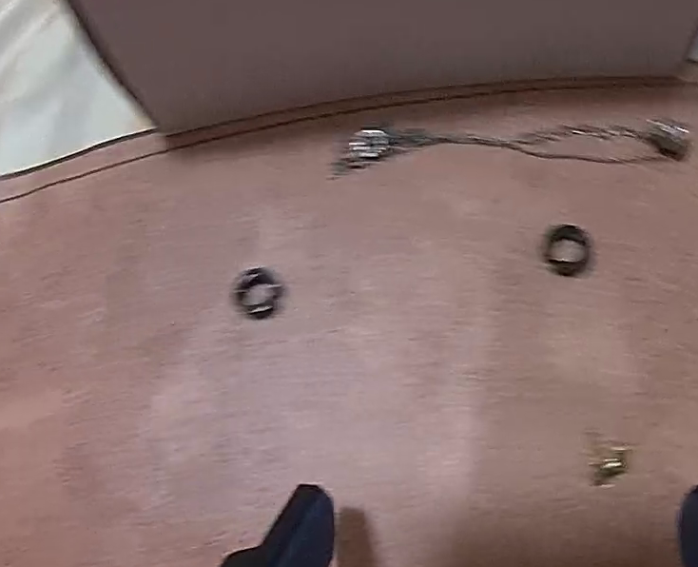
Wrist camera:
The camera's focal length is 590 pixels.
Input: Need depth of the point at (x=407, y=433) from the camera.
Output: About 5.5 inches
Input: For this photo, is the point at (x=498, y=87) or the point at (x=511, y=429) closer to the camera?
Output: The point at (x=511, y=429)
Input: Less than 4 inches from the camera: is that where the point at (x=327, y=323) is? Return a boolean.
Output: False
